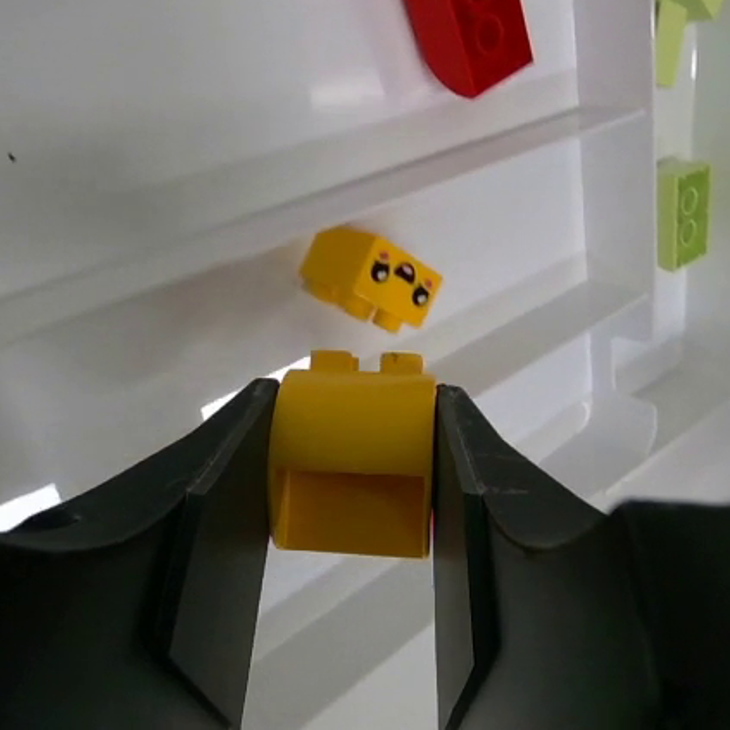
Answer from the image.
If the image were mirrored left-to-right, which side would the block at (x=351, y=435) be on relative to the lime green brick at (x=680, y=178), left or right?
right

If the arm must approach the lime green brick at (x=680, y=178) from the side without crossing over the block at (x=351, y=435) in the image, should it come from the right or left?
right

